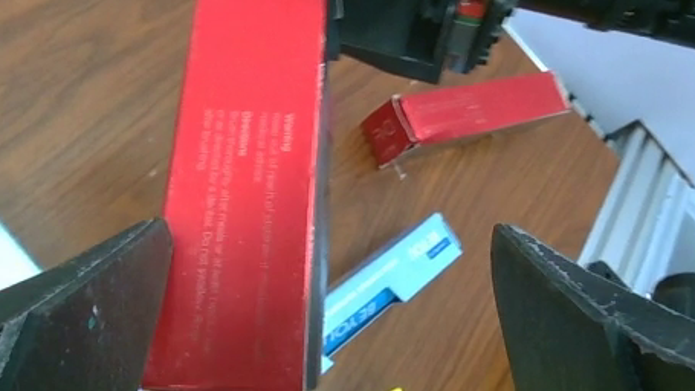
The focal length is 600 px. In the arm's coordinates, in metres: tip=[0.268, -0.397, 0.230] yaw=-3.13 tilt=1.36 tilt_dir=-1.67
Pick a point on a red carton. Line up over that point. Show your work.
Red carton: at (237, 336)
Going straight down, the gripper lands at: (315, 245)
Offset right in the image ≈ -0.016 m
Offset up in the image ≈ -0.023 m
Image right, in the arm's axes = (cos(yaw), sin(yaw)) = (cos(-3.13), sin(-3.13)) = (-1.000, -0.012)
Image up, in the arm's axes = (-sin(yaw), cos(yaw)) = (0.012, -1.000)
Move = offset right × image right + offset up × image up = -0.016 × (-1.000, -0.012) + (-0.023) × (0.012, -1.000) = (0.016, 0.023) m
Target = tip + move = (0.268, -0.397) + (0.016, 0.023) = (0.284, -0.374) m
Distance to move = √(0.016² + 0.023²) = 0.028 m
Lined up already (within 0.02 m)? 0.028 ≥ 0.02, so no
